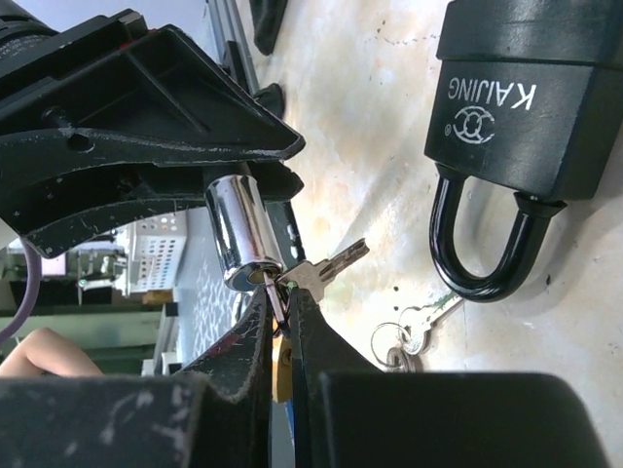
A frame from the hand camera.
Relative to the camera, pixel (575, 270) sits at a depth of 0.12 m.
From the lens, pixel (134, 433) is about 0.03 m away.
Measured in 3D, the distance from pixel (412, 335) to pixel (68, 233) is 0.16 m.
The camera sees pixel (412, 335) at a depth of 0.18 m.
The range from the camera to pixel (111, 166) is 0.19 m.
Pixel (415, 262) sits 0.18 m from the camera.
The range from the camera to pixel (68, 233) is 0.18 m.
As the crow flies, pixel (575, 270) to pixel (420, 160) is 0.08 m.
